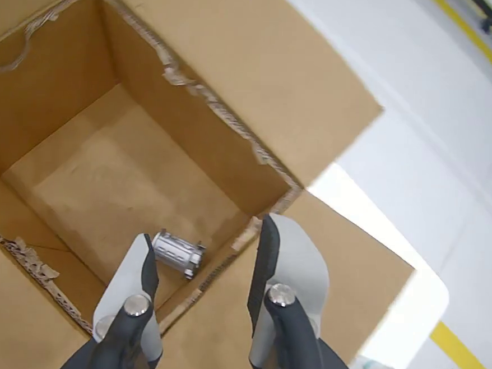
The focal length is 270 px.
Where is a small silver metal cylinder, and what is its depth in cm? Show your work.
Position in the image: (176, 252)
Edge pixels: (171, 267), (182, 239)
Apparent size = √((182 − 171)² + (267 − 239)²) = 30 px
Physical size ≈ 3.8 cm
Depth = focal length × physical size / apparent size = 270 × 3.8 / 30 = 34.2 cm
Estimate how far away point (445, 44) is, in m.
1.409
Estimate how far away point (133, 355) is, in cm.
7.8
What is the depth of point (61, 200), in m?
0.378
